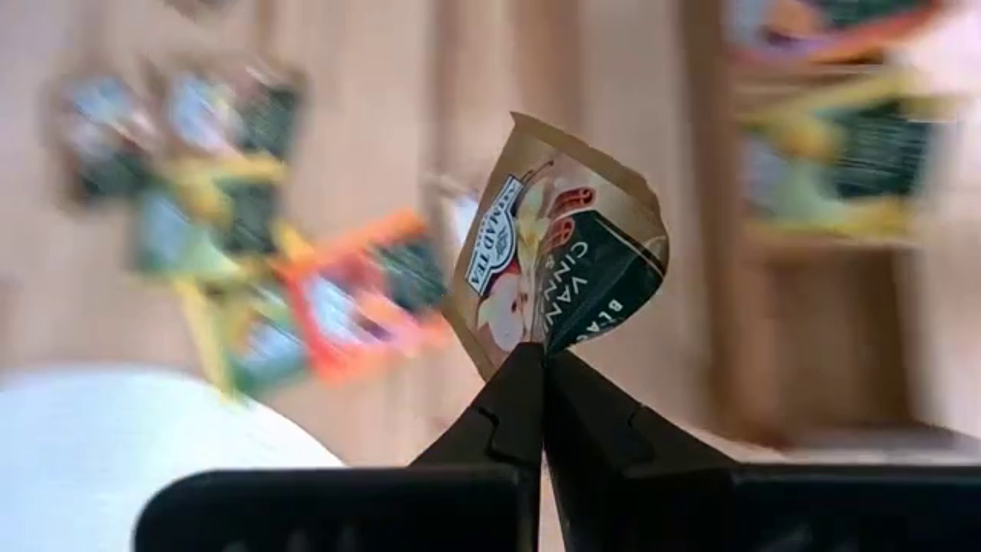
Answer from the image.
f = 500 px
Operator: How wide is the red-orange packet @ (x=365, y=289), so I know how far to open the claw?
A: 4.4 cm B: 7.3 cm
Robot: B
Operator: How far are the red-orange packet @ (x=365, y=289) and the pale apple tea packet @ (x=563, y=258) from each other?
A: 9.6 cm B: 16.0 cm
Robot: B
